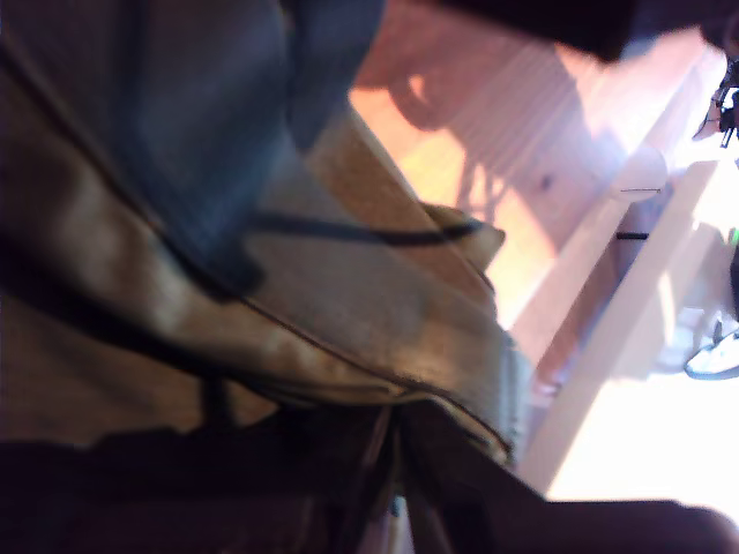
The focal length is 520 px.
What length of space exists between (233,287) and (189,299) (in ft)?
0.042

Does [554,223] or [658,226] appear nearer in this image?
[554,223]

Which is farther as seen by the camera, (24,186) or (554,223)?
(554,223)

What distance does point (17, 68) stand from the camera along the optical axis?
10.3 cm

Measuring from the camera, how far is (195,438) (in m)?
0.130

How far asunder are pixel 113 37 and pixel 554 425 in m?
0.243

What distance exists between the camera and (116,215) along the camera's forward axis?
0.375 ft

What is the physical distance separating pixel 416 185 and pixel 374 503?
106mm

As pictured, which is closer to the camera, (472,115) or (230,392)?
(230,392)

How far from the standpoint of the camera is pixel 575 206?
24.9cm

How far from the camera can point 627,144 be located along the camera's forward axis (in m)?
0.281

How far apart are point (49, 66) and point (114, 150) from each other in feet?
0.064

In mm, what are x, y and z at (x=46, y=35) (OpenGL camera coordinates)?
(-67, 51, -105)

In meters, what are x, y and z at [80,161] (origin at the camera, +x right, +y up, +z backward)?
(-0.063, 0.027, -0.110)

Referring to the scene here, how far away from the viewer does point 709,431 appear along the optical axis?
1.318 ft

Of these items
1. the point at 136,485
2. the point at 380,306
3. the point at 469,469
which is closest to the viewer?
the point at 469,469

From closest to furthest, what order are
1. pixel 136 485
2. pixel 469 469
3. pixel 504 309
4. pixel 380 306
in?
pixel 469 469 → pixel 136 485 → pixel 380 306 → pixel 504 309

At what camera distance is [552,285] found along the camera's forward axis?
243 millimetres

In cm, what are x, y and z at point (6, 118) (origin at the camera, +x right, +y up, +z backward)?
(-7.4, 3.3, -10.3)

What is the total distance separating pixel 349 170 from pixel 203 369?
0.073 meters

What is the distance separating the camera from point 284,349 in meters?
0.139

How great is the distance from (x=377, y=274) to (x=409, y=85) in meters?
0.061

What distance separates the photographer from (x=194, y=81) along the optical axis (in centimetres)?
12.3
